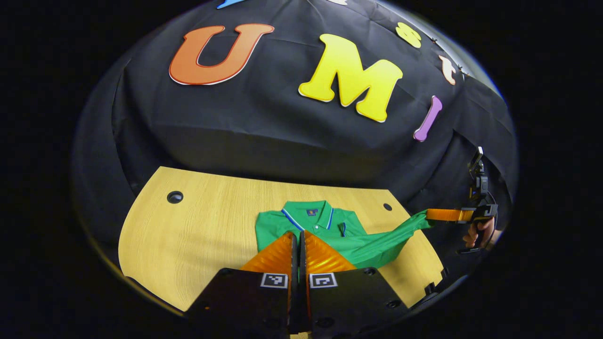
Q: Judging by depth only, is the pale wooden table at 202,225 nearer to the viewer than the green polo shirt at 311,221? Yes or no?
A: yes
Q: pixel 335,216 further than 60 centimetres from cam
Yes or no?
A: no
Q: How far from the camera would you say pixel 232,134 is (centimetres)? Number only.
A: 41
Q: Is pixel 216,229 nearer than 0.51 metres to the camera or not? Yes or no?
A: yes
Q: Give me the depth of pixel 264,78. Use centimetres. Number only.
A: 33
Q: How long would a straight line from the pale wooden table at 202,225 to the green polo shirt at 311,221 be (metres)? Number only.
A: 0.30
